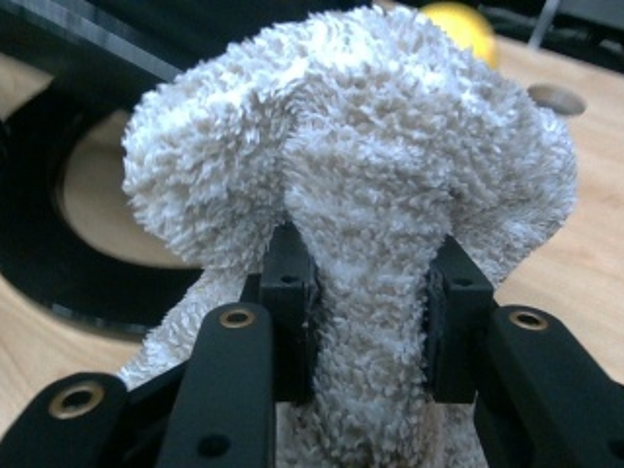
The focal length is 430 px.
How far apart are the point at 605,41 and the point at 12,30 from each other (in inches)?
83.11

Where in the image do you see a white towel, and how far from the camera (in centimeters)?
(361, 184), 8.6 centimeters

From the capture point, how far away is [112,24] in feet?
0.541

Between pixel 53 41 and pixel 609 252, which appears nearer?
pixel 53 41

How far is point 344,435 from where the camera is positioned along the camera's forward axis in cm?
8.4

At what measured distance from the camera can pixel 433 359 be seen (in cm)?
8.2

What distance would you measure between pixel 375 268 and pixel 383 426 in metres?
0.031

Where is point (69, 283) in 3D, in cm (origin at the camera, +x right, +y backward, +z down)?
(-12.5, -21.8, 2.6)

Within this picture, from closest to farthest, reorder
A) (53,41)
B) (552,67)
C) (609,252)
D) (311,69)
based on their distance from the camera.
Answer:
(311,69), (53,41), (609,252), (552,67)

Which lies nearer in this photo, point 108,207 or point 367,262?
point 367,262

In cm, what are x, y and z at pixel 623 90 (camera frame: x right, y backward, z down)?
(28.3, -37.9, -13.0)

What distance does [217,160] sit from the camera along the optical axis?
0.300ft

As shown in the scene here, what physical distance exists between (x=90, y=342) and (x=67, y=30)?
5.36 inches

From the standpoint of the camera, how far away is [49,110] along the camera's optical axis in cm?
30.2

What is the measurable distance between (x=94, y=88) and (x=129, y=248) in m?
0.095

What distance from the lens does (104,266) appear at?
227mm

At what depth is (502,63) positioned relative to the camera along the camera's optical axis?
0.402 metres

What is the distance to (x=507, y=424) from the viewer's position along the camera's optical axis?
63 millimetres
